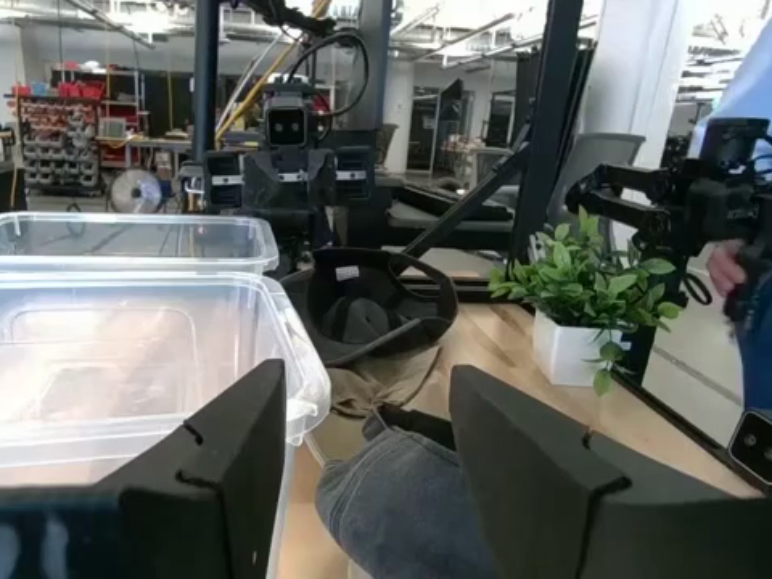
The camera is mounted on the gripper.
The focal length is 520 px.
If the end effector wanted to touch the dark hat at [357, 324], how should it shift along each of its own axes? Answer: right 1.7 cm, then down 13.7 cm, then forward 35.4 cm
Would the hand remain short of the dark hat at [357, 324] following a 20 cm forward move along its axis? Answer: yes
